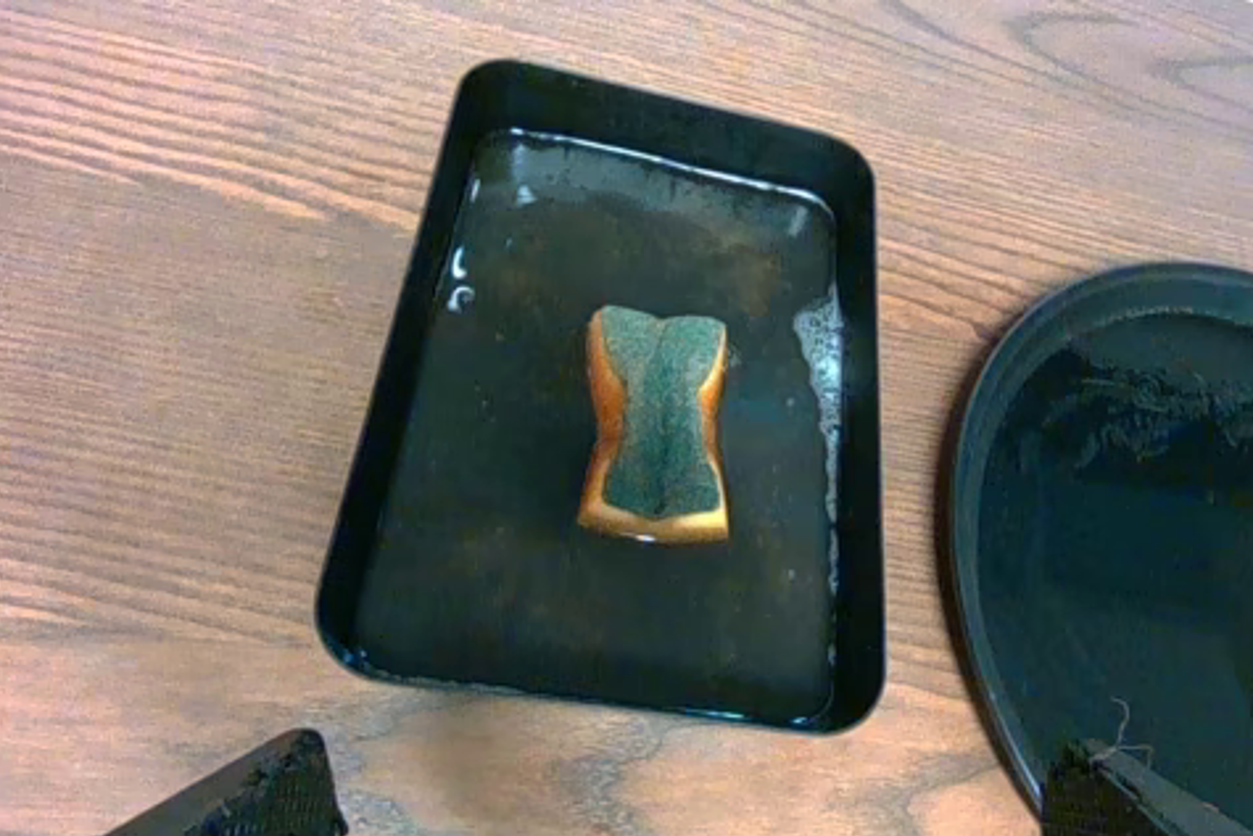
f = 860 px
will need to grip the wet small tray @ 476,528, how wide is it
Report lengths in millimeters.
191 mm

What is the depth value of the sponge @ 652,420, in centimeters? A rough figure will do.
32 cm

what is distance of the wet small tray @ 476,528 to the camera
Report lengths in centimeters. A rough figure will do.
32 cm

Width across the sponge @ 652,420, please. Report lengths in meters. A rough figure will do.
0.05 m

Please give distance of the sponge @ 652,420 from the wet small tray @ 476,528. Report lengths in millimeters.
77 mm

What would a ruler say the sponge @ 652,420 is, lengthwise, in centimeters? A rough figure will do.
9 cm

